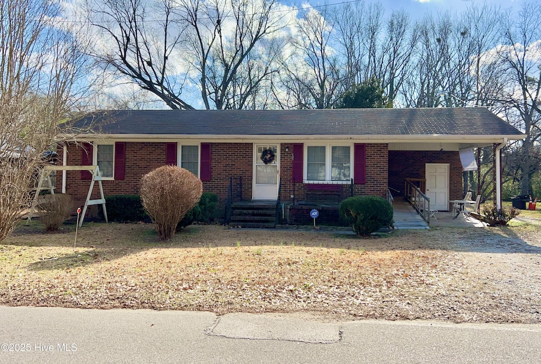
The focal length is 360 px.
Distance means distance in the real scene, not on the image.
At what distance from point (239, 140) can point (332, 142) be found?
3306 millimetres

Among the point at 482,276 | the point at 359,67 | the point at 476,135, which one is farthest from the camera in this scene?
the point at 359,67

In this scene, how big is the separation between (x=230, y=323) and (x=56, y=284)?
9.68 ft

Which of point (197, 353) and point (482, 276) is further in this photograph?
point (482, 276)

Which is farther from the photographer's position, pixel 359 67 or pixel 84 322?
pixel 359 67

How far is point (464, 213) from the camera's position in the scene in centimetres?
1325

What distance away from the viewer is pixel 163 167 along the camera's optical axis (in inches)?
351

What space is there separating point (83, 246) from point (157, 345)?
18.6 feet

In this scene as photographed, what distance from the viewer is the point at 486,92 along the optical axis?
2622 cm

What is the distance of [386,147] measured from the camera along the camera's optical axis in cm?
1258

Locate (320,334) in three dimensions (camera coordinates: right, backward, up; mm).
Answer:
(526, -3842, -1605)

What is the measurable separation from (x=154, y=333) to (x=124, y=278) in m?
2.04

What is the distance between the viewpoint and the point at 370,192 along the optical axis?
1258cm

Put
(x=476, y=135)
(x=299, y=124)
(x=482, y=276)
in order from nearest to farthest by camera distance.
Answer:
(x=482, y=276)
(x=476, y=135)
(x=299, y=124)

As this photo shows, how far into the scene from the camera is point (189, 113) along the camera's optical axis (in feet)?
54.2

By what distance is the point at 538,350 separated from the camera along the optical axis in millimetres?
3432

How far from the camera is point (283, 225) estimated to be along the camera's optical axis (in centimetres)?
1120

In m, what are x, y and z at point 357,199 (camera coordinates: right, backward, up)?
(2.30, -9.57, -0.47)

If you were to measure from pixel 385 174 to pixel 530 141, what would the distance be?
59.3ft

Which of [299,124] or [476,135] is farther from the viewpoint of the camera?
[299,124]

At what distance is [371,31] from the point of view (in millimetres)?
33625

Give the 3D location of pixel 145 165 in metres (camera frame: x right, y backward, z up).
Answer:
(-4.64, -13.52, 0.63)

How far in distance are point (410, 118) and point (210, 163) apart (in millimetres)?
7884
